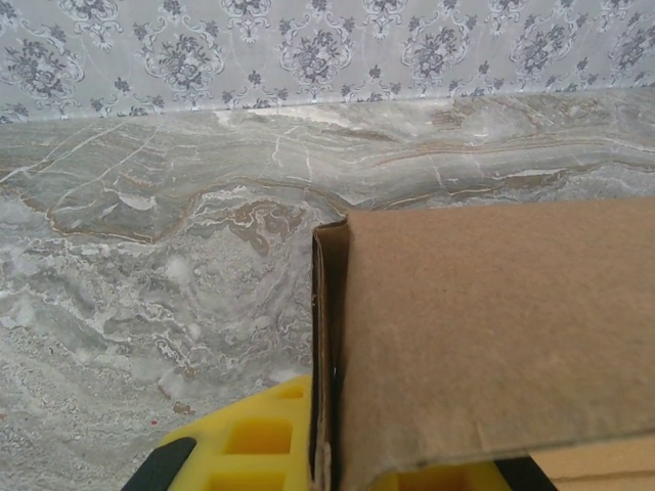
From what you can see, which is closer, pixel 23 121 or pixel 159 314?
pixel 159 314

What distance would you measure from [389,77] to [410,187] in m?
0.141

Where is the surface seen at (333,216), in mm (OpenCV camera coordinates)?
(0, -22, 300)

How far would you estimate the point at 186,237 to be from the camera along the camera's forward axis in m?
0.279

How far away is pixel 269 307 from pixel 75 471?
12.7 cm

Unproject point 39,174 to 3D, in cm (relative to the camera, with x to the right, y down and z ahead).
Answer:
(-22.4, -5.5, 30.4)

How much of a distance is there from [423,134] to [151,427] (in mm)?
306

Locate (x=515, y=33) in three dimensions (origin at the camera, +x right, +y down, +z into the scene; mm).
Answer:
(176, -205, 382)

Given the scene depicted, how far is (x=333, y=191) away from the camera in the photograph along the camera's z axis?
0.315 m

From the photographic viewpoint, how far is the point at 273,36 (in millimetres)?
341

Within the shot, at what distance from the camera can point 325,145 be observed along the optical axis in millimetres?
345

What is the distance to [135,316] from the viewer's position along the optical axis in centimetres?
24.3

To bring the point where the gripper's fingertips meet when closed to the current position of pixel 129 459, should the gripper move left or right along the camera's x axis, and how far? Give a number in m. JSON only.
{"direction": "left", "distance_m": 0.103}

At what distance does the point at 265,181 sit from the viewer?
0.316 m

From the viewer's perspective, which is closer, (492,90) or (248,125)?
(248,125)

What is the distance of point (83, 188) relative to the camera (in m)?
0.299

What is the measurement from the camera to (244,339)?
240 millimetres

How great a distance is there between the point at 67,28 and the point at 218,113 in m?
0.125

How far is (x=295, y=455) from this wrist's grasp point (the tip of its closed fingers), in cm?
3.4

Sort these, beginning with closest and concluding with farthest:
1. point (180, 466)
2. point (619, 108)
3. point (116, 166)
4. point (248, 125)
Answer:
point (180, 466) → point (116, 166) → point (248, 125) → point (619, 108)

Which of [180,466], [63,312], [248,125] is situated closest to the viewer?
[180,466]

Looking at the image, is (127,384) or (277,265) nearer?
(127,384)

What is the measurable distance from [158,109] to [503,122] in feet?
1.073

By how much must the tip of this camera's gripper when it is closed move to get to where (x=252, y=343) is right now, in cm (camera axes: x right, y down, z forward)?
(-4.9, 2.3, 14.6)

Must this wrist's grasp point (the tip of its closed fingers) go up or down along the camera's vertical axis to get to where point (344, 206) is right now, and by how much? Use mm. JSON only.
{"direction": "up", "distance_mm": 65}

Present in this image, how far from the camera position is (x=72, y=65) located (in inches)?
12.94

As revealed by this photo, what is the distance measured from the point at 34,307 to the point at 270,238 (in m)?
0.151
